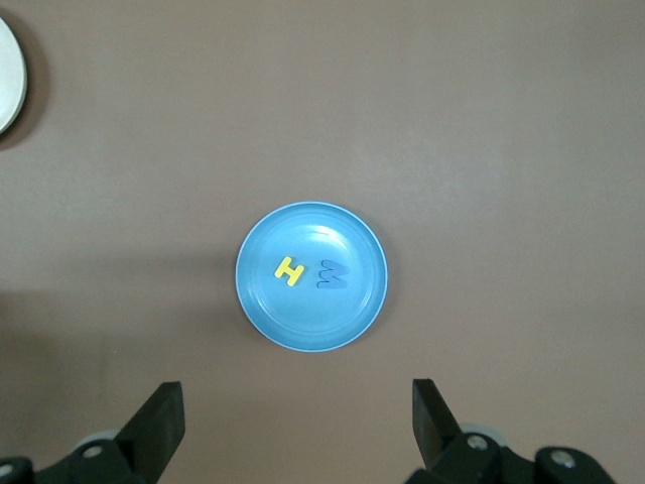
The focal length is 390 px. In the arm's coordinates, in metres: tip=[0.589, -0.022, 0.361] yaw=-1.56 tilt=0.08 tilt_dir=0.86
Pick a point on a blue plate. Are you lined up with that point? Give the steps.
Blue plate: pixel (312, 266)
Where the gripper would land: (331, 272)
Gap right in the image ≈ -0.025 m
Gap up in the image ≈ 0.007 m
Image right, in the arm's axes = (cos(yaw), sin(yaw)) = (cos(-1.56), sin(-1.56)) = (0.011, -1.000)
Image up, in the arm's axes = (-sin(yaw), cos(yaw)) = (1.000, 0.011)
Move = gap right × image right + gap up × image up = -0.025 × (0.011, -1.000) + 0.007 × (1.000, 0.011) = (0.007, 0.025) m
Target = tip + move = (0.589, -0.022) + (0.007, 0.025) = (0.596, 0.003) m
Distance to move = √(0.007² + 0.025²) = 0.026 m
Lined up (within 0.02 m)? 0.026 ≥ 0.02, so no
